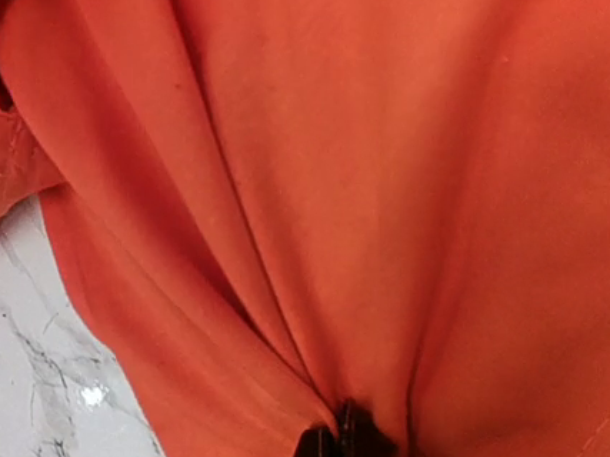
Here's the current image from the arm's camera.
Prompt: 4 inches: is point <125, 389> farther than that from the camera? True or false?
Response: true

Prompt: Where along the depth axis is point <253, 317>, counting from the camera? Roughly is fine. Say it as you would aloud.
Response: four inches

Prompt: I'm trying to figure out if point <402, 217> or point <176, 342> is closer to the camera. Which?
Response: point <402, 217>

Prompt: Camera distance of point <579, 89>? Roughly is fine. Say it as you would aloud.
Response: three inches

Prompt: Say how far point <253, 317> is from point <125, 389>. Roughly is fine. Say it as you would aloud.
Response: two inches

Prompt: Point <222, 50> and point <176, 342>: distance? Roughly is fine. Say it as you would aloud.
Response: three inches

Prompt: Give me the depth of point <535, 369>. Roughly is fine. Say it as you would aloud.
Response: three inches

